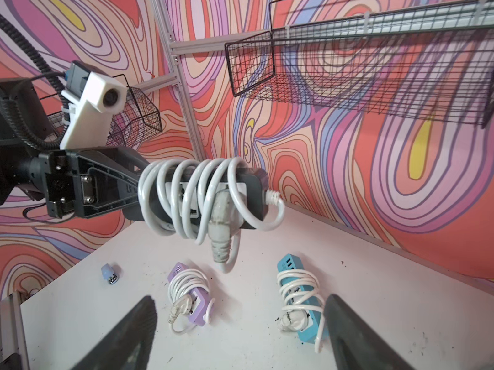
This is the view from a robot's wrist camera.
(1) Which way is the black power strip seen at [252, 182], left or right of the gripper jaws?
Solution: right
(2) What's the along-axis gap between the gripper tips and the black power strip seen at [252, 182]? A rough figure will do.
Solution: around 4 in
